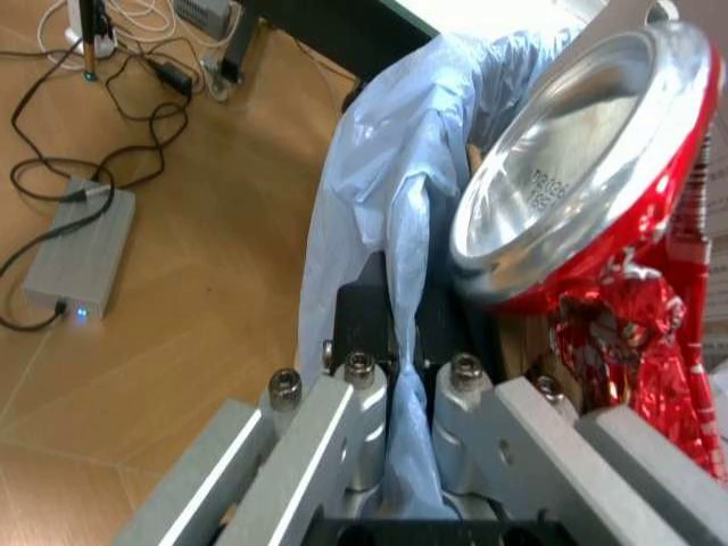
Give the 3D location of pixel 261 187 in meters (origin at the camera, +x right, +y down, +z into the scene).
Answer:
(-0.322, -0.215, 1.180)

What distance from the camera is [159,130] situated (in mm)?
1106

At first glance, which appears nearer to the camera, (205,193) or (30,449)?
(30,449)

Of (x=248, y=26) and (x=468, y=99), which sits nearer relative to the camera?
(x=468, y=99)

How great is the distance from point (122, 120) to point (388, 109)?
1206mm

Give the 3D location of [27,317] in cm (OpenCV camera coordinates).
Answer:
(-67.5, 6.3, 73.7)

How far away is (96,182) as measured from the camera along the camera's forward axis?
93.1 centimetres

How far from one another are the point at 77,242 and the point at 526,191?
0.98 meters

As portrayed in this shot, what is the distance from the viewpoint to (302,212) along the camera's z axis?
3.976ft

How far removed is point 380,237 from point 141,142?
1165mm

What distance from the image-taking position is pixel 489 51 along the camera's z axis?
137 millimetres

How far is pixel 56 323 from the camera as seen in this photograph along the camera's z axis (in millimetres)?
755

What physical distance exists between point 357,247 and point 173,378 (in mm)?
815

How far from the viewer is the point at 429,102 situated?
0.388 feet

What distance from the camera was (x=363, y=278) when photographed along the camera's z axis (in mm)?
111

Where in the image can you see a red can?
(581, 181)

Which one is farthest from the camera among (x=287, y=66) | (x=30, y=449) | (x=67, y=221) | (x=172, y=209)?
(x=287, y=66)

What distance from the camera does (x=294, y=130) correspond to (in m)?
1.39
